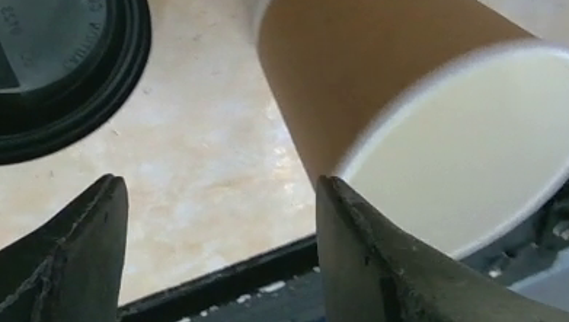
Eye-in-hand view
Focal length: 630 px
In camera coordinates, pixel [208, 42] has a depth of 23cm.
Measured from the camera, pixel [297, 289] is 38cm away.
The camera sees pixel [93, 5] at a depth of 20cm.
